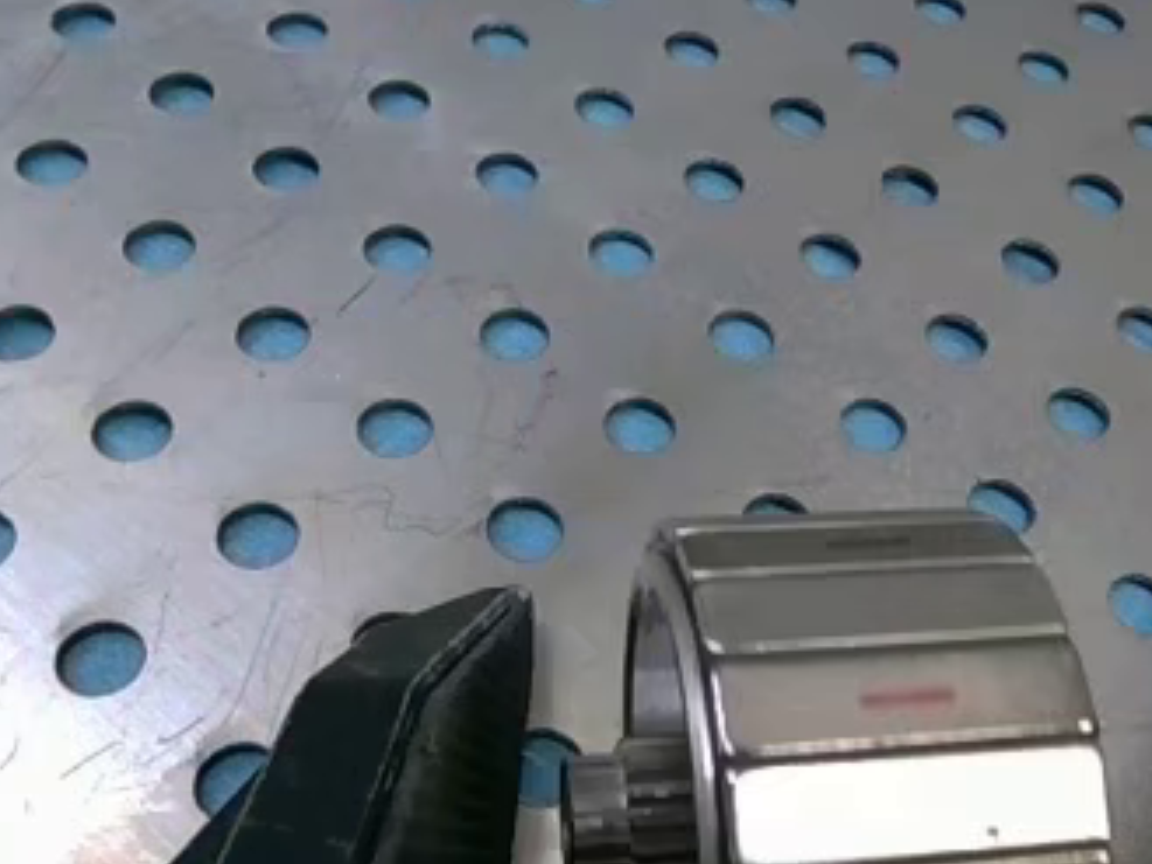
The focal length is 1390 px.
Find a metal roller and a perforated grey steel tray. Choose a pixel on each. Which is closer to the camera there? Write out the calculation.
Metal roller: pixel (849, 802), depth ≈ 8.2 cm
Perforated grey steel tray: pixel (278, 138), depth ≈ 14.6 cm
Compare the depths: 8.2 < 14.6
Closer: metal roller
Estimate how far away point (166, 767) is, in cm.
10.5
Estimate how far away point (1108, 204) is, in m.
0.166
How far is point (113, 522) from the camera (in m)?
0.117
